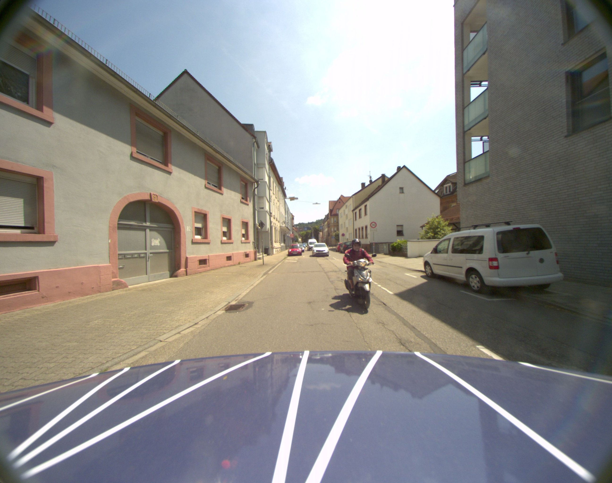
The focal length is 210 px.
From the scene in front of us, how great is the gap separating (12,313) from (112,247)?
257 centimetres

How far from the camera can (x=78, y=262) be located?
5.95 m

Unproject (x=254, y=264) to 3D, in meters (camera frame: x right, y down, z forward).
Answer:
(-3.78, 1.51, 15.41)

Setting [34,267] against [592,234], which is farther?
[592,234]

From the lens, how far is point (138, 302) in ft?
20.0

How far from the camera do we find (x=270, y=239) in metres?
25.0

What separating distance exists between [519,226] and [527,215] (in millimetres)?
505

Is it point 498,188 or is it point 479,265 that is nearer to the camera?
point 479,265

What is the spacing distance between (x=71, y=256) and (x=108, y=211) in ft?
5.36

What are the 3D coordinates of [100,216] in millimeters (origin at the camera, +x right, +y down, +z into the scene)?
(-6259, -834, 6496)

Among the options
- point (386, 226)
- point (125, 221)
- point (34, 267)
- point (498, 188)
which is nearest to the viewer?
point (34, 267)

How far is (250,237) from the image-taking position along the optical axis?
55.7 ft

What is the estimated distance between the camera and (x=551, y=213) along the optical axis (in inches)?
278

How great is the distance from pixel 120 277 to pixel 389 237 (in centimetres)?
2716

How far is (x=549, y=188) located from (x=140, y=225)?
1439cm

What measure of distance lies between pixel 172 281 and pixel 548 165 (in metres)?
14.6

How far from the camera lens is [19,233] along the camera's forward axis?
6074 millimetres

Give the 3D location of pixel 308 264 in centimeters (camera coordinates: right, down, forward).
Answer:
(9, 165, 1720)

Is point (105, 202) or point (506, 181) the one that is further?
point (506, 181)

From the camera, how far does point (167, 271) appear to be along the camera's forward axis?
932 cm

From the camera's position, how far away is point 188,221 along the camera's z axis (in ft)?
33.6

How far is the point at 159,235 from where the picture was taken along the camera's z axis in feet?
29.3

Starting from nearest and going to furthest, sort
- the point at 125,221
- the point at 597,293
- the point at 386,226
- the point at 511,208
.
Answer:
the point at 597,293 → the point at 125,221 → the point at 511,208 → the point at 386,226
